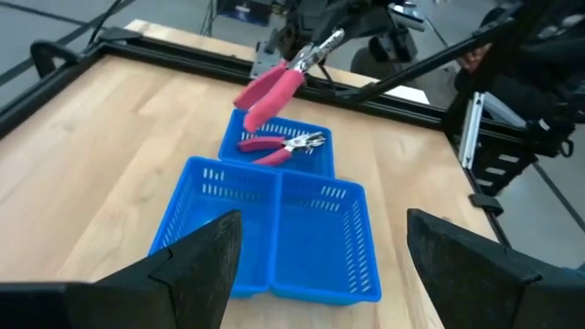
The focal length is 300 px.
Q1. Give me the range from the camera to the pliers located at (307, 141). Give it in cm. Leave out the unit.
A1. 42.7

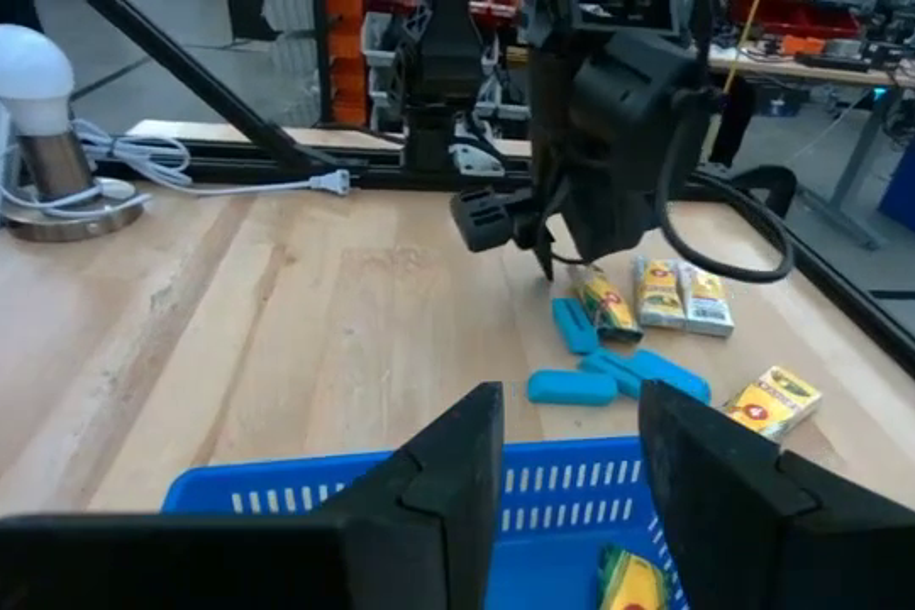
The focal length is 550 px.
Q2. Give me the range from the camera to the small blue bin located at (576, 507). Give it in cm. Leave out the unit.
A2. 27.3

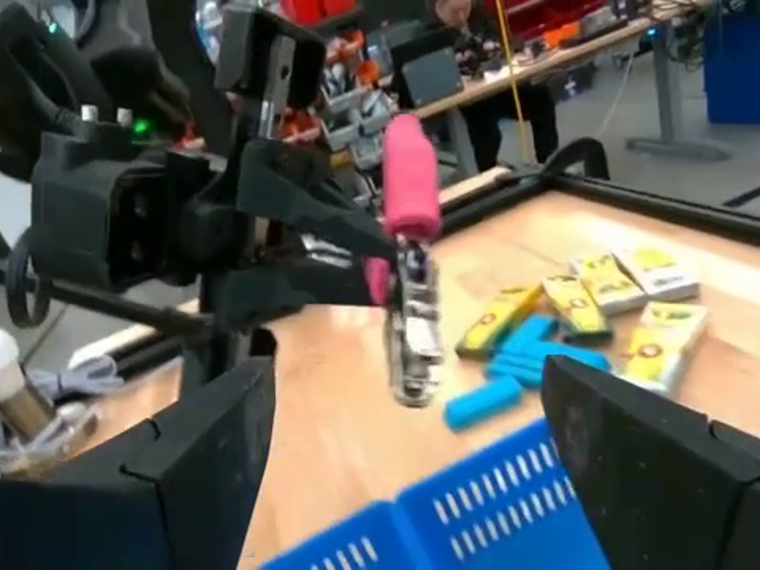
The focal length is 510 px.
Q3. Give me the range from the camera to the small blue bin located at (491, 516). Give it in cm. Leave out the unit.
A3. 26.9

